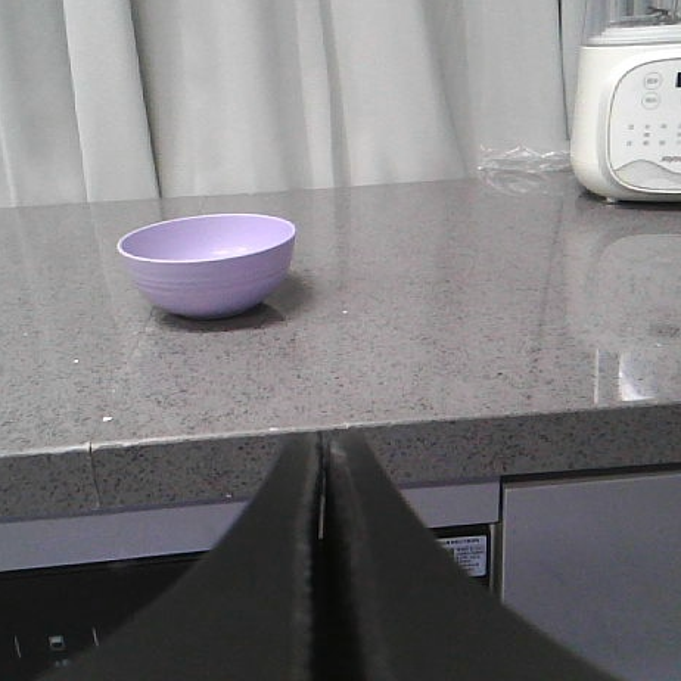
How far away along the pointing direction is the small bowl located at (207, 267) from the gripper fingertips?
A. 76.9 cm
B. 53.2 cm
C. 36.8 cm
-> C.
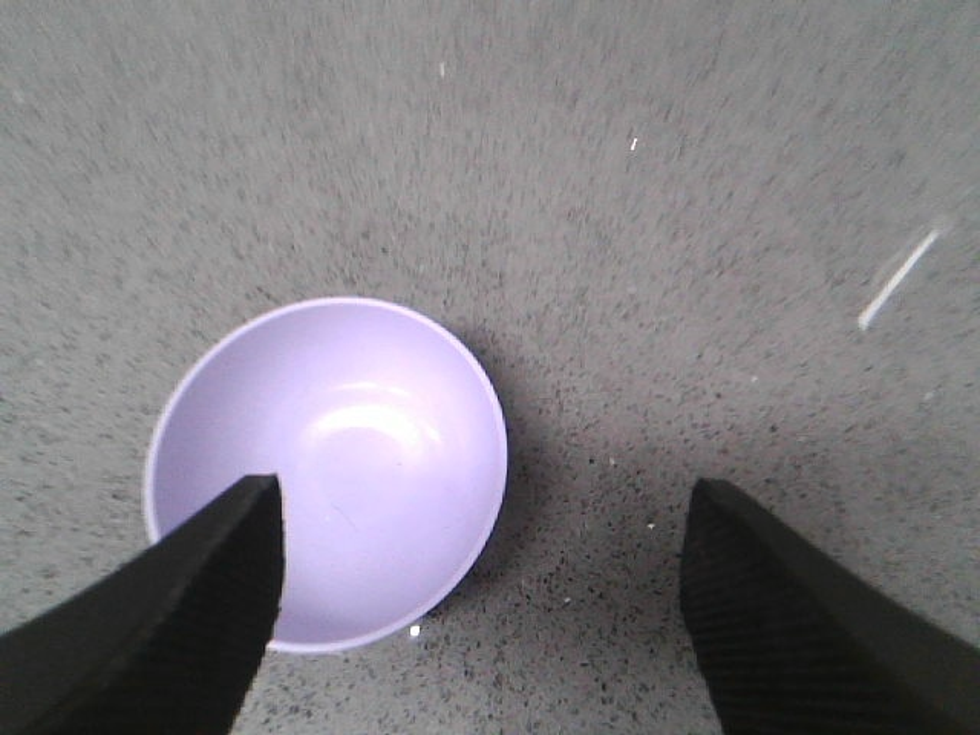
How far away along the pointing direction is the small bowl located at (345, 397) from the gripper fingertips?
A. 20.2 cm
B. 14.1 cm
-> A.
